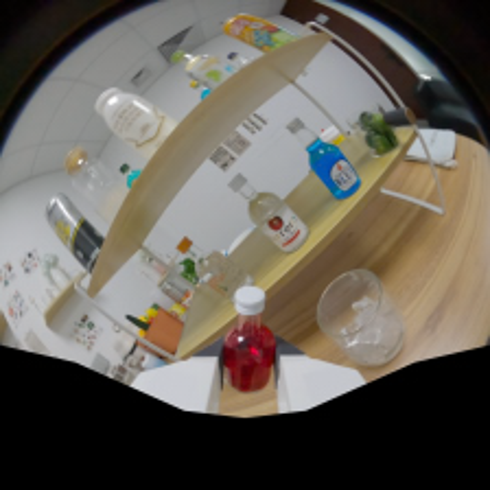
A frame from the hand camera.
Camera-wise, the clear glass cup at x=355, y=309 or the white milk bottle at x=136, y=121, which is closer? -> the white milk bottle
